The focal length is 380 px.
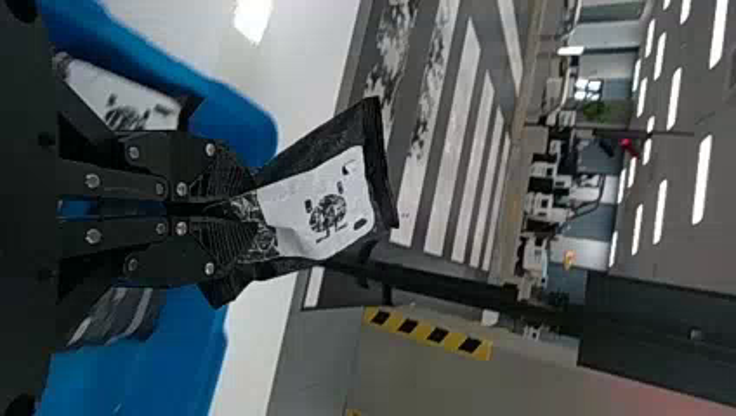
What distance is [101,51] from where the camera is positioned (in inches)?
9.41

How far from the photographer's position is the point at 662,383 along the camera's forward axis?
1.235 m

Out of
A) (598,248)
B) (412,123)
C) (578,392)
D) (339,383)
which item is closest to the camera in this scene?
(578,392)

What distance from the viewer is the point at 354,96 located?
1967 millimetres

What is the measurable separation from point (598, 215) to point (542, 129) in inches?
274.34

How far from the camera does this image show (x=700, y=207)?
5.172m

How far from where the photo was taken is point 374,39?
2.067 m

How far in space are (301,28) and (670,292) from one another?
1426mm

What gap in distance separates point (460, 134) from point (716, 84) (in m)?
4.444

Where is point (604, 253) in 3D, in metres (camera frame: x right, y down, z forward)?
(7.251, 1.500, 11.753)

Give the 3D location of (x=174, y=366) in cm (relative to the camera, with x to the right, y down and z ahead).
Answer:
(-17.0, 13.7, 31.9)

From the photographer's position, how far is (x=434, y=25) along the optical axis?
2.791m

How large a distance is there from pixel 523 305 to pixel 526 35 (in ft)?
20.843

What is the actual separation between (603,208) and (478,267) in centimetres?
866.7

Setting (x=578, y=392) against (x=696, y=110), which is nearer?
(x=578, y=392)

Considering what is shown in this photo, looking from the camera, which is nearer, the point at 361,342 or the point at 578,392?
the point at 578,392

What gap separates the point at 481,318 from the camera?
6006 millimetres

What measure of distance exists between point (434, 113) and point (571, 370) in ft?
6.629

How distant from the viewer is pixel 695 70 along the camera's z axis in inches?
250.75

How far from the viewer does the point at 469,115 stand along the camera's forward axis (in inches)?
154.88

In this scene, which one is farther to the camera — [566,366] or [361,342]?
[361,342]

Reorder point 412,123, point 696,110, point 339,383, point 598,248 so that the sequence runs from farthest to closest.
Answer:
1. point 598,248
2. point 696,110
3. point 412,123
4. point 339,383

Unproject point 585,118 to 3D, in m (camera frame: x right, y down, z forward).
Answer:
(6.801, -2.817, 12.021)
